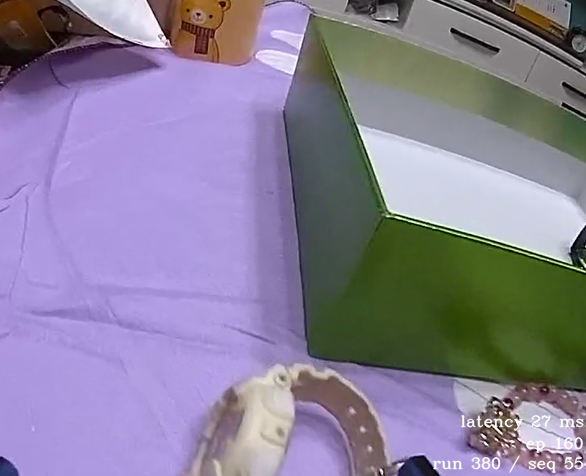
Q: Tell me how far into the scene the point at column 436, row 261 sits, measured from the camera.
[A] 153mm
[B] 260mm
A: A
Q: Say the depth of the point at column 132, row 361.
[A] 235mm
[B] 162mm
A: B
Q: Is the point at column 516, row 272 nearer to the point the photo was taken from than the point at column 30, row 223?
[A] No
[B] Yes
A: B
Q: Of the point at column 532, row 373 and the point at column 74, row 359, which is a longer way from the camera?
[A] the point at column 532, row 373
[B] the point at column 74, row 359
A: A
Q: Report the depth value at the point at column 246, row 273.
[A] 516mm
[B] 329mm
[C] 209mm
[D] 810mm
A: C
